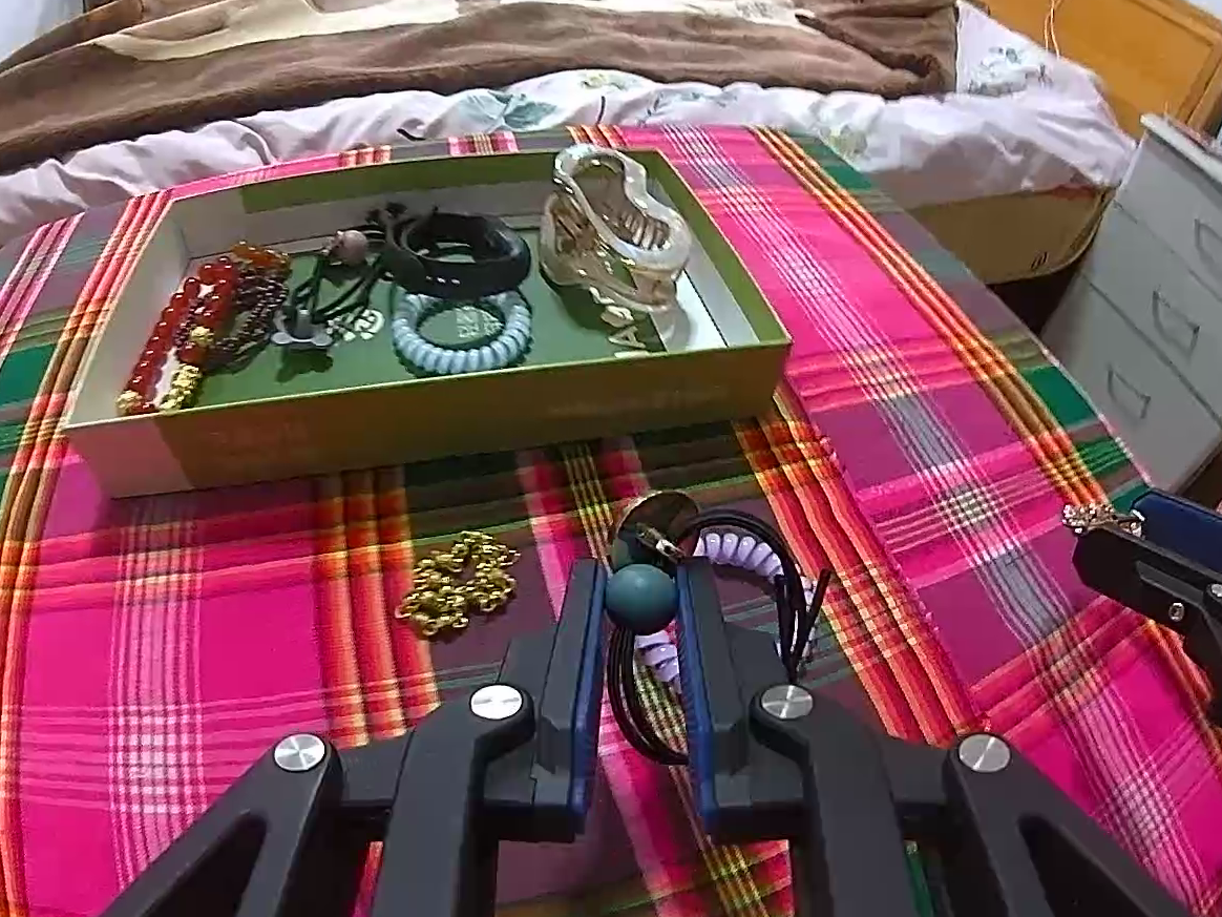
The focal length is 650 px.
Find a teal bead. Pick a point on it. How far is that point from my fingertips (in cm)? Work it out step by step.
Where the fingertips would meet: pixel (643, 576), depth ≈ 13.1 cm
Teal bead: pixel (637, 590), depth ≈ 10.8 cm
Ahead = object depth - fingertip depth = 10.8 - 13.1 = -2.3 cm
Right of the fingertips ≈ -0.1 cm
Down from the fingertips ≈ -0.3 cm
Straight-line distance = sqrt(ahead^2 + right^2 + down^2) = sqrt((-2.3)^2 + (-0.1)^2 + (-0.3)^2) = 2.3 cm
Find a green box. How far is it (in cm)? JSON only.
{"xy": [724, 358], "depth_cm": 20.3}
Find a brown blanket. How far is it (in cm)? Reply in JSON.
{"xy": [240, 26], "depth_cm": 61.9}
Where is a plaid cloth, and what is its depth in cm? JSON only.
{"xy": [170, 657], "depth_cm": 13.6}
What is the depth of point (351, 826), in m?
0.06
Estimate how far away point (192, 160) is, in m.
0.43
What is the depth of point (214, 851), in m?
0.05
